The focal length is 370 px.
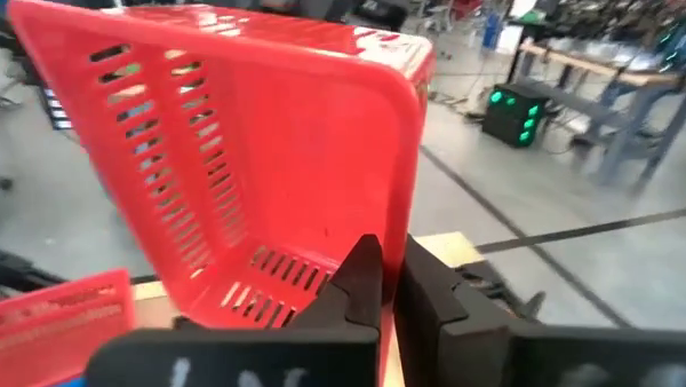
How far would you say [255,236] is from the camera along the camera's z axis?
20.6 centimetres

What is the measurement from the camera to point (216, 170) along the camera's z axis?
17.7 centimetres

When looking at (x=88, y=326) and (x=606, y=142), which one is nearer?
(x=88, y=326)

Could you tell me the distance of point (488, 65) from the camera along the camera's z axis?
4.901 meters

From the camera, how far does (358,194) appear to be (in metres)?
0.168

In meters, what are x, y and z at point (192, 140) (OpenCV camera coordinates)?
(-0.066, -0.023, 0.161)

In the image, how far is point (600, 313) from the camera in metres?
1.695

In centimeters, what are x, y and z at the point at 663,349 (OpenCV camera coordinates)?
(2.9, 1.4, 3.3)

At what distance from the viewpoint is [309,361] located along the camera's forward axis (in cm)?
3.4

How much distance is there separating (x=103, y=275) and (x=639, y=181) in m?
3.531

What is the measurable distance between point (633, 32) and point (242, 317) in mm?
3643

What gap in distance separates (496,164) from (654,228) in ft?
3.561

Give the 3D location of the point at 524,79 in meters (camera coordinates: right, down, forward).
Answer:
(1.675, -1.052, 3.375)

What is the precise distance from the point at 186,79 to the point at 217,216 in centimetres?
6.8

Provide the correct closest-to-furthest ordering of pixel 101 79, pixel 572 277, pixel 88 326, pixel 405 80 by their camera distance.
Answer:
1. pixel 405 80
2. pixel 101 79
3. pixel 88 326
4. pixel 572 277

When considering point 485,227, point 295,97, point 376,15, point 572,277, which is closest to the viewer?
point 295,97

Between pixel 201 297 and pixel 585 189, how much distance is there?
121.97 inches

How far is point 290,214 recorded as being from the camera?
193mm

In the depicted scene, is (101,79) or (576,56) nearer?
(101,79)

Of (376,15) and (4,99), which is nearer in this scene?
(376,15)

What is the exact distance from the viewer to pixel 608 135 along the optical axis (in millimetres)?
2835

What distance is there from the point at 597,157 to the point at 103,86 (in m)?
3.767

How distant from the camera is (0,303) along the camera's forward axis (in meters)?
0.326
